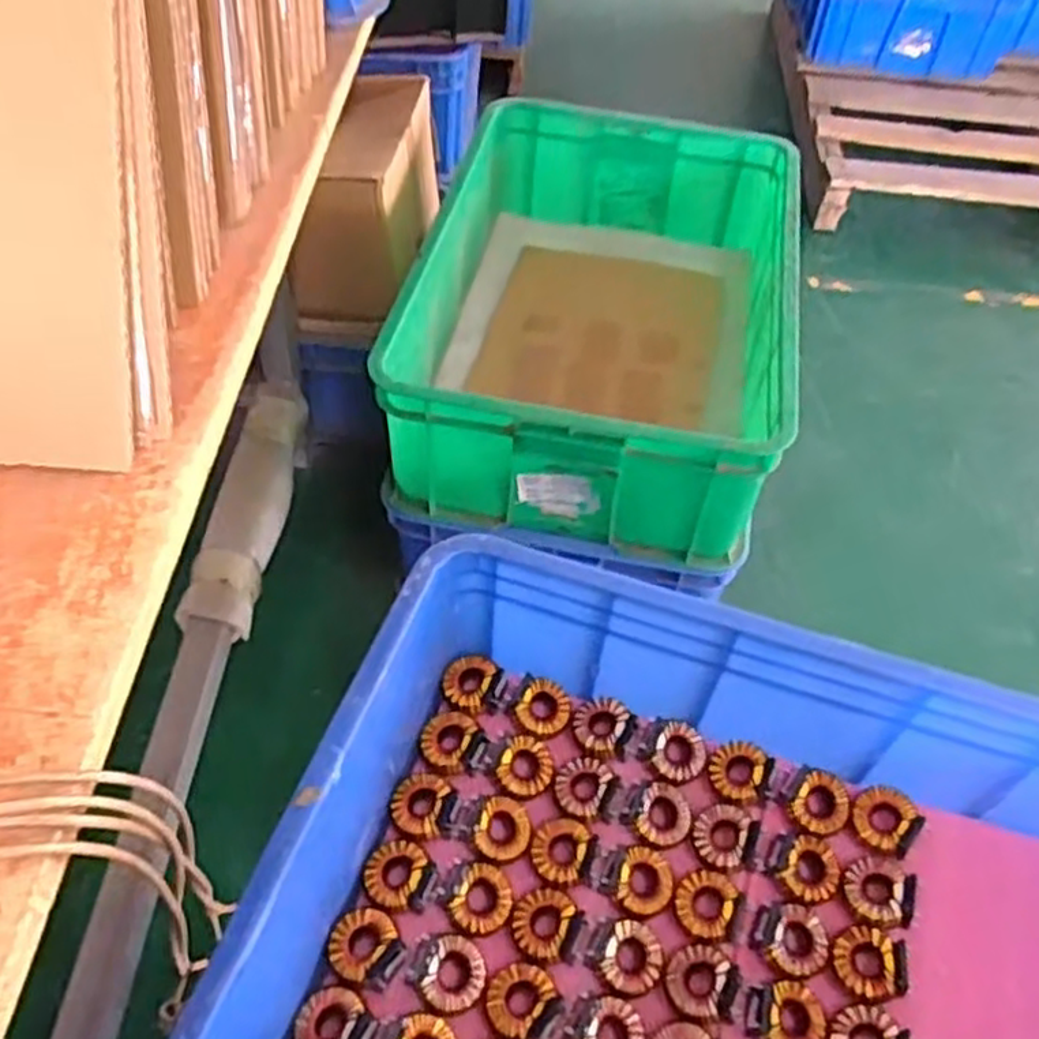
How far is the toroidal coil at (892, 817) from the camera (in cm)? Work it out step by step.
Endpoints: (852, 801), (915, 838)
Actual size: about 5.7 cm
Size in pixels = sqrt((915 - 852)^2 + (838 - 801)^2) = 73 px
Focal length: about 900 px
Distance from the camera = focal length * actual size / size in pixels = 900 * 5.7 / 73 = 70.3 cm
